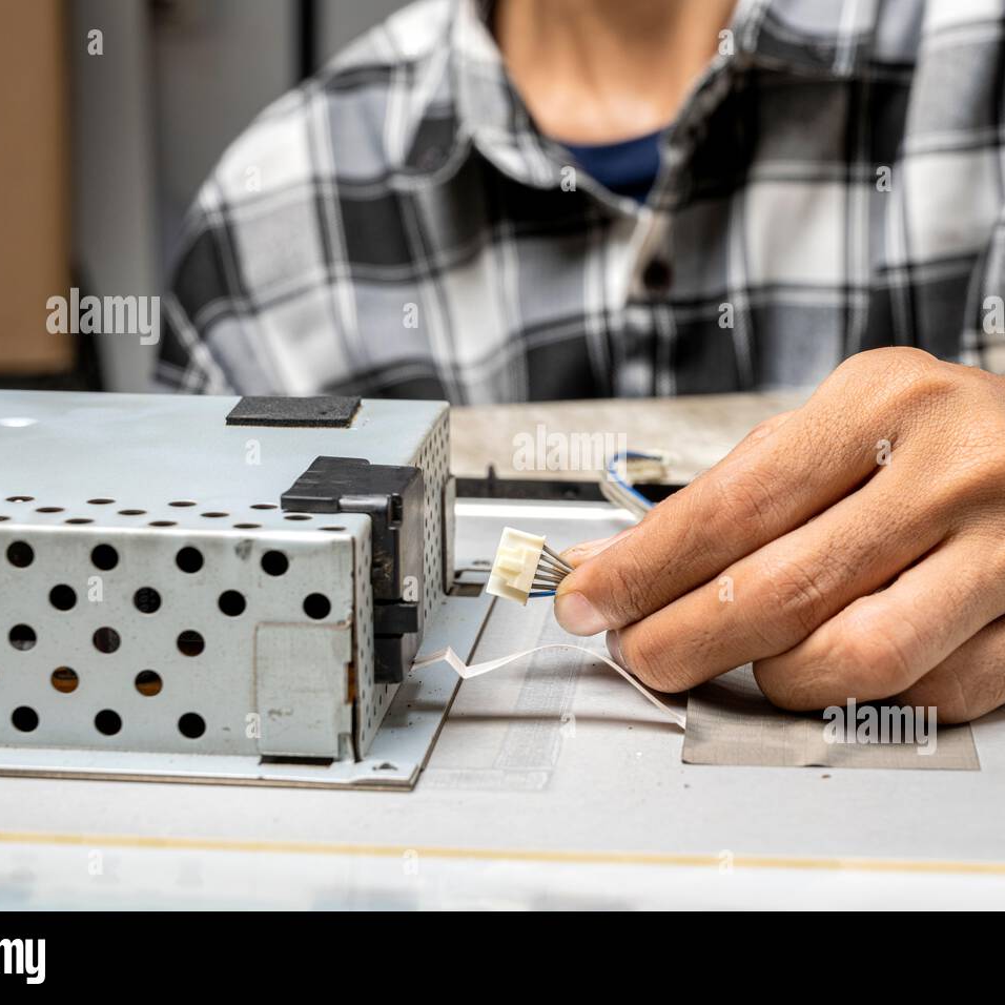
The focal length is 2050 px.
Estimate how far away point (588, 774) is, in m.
0.44
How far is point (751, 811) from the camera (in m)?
0.43
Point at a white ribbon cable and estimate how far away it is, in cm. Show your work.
Location: (541, 649)
Edges: (418, 656), (680, 714)
Span in pixels = sqrt((680 - 418)^2 + (714 - 656)^2) = 268 px
Actual span ≈ 6.3 cm
Depth = focal length * actual span / span in pixels = 2050 * 6.3 / 268 = 48.2 cm
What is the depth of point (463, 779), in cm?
43.7
